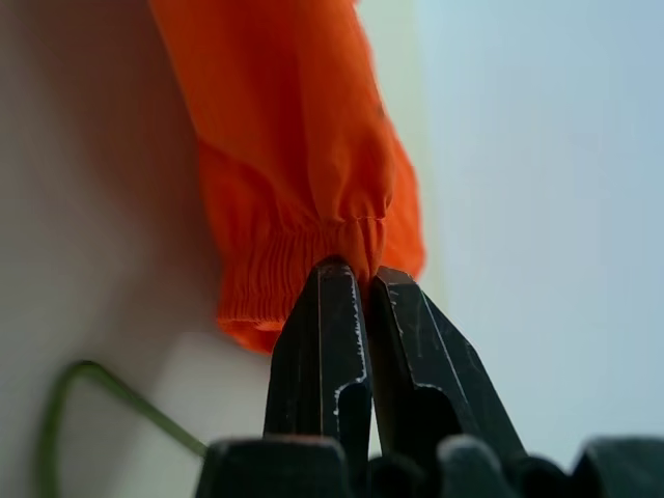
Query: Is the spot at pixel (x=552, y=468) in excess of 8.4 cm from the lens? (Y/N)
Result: N.
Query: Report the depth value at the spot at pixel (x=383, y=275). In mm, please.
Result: 82 mm.
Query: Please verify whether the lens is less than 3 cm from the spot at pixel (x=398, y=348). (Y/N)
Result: N.
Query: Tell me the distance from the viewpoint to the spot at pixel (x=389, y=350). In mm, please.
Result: 67 mm.
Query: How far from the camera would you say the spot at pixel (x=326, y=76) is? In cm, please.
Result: 8.8 cm.
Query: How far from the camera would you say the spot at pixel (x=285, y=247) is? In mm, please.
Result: 123 mm.
